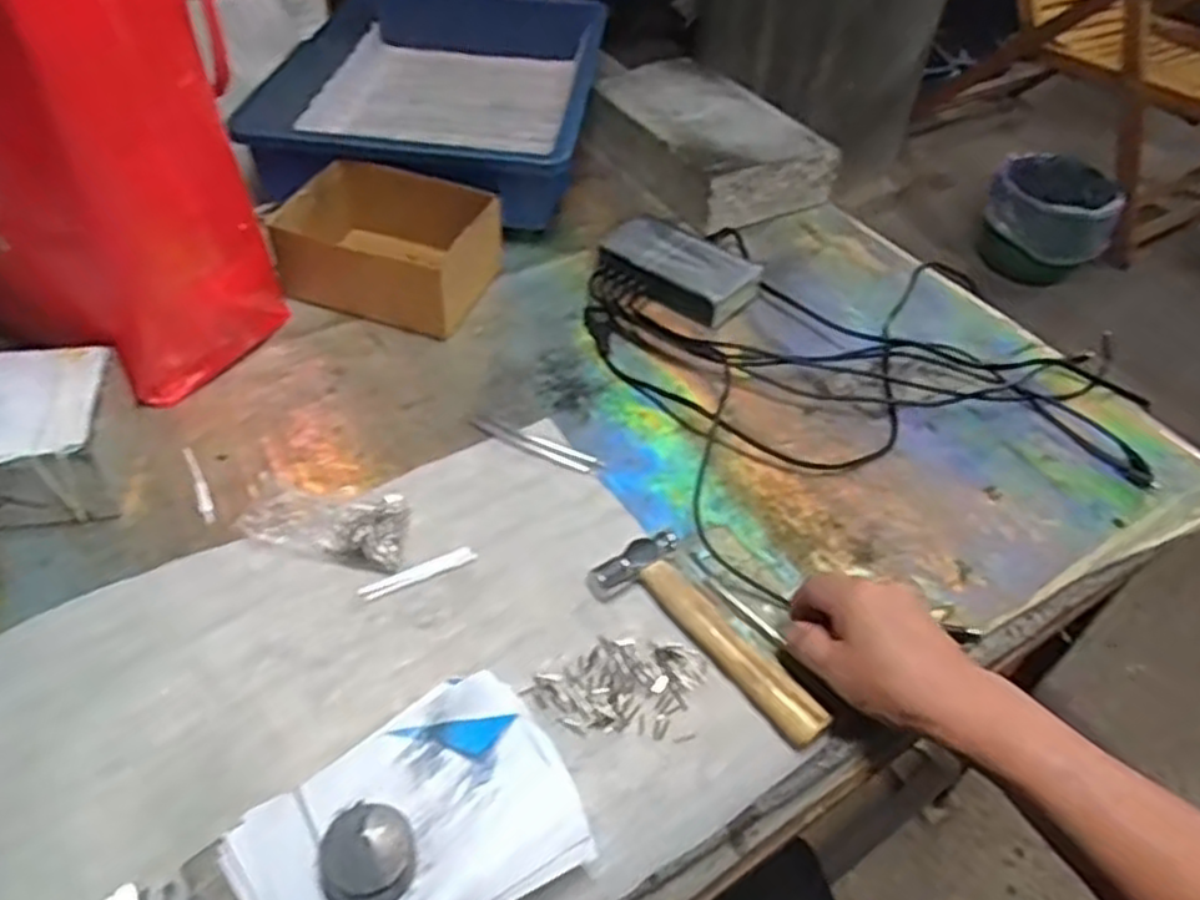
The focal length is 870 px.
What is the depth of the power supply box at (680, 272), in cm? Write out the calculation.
Edge pixels: (605, 236), (749, 302)
Actual size across the line of sight ≈ 13.7 cm
Size in the image = √((749 − 605)² + (302 − 236)²) = 158 px
Distance from the camera = focal length × actual size ÷ size in the image = 870 × 13.7 ÷ 158 = 75.4 cm
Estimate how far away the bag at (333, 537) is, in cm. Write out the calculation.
Edge pixels: (237, 523), (404, 560)
Actual size across the line of sight ≈ 10.8 cm
Size in the image = √((404 − 237)² + (560 − 523)²) = 171 px
Distance from the camera = focal length × actual size ÷ size in the image = 870 × 10.8 ÷ 171 = 54.9 cm
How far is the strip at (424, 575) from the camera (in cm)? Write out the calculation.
Edge pixels: (359, 596), (476, 552)
Actual size across the line of sight ≈ 7.8 cm
Size in the image = √((476 − 359)² + (596 − 552)²) = 125 px
Distance from the camera = focal length × actual size ÷ size in the image = 870 × 7.8 ÷ 125 = 54.3 cm
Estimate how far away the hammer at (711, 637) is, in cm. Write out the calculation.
Edge pixels: (622, 549), (814, 741)
Actual size across the line of sight ≈ 16.0 cm
Size in the image = √((814 − 622)² + (741 − 549)²) = 272 px
Distance from the camera = focal length × actual size ÷ size in the image = 870 × 16.0 ÷ 272 = 51.2 cm
